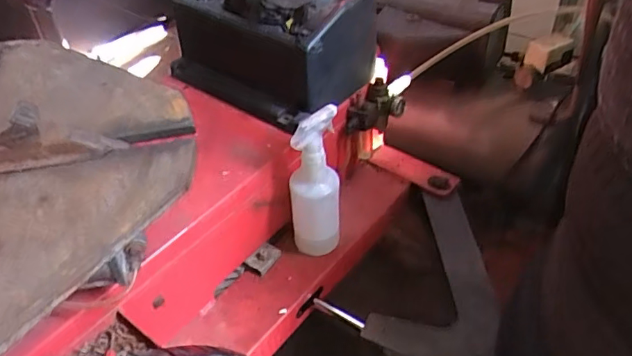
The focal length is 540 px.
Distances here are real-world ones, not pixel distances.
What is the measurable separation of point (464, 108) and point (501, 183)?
0.797ft

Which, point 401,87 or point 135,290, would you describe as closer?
point 135,290

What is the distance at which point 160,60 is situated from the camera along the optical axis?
231.8cm

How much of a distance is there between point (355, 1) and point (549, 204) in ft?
2.670

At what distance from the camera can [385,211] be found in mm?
1111

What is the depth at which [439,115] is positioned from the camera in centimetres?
146.1

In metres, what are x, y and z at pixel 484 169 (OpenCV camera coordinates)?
(0.474, -0.024, 1.510)

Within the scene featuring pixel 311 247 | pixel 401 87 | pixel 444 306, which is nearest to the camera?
pixel 311 247

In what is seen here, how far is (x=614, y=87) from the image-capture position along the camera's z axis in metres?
0.694

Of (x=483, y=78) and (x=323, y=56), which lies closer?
(x=323, y=56)

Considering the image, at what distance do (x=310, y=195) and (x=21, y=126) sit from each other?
1.542ft

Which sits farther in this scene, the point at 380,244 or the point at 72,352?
the point at 380,244

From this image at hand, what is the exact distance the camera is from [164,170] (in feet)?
2.140

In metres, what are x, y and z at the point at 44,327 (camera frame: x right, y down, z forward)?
(-0.344, 0.189, 0.680)

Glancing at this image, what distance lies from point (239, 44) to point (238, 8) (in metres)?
0.071

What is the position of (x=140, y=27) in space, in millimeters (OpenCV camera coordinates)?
(-767, -658, 2350)

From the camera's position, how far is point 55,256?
561 millimetres

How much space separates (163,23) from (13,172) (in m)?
1.845

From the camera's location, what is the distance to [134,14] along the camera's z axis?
224.9 cm

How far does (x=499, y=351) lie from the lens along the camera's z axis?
44.95 inches

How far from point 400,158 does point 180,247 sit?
1.934 ft

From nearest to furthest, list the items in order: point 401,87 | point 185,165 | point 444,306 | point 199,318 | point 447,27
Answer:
point 185,165 → point 199,318 → point 401,87 → point 447,27 → point 444,306

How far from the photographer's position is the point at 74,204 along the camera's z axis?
609 mm
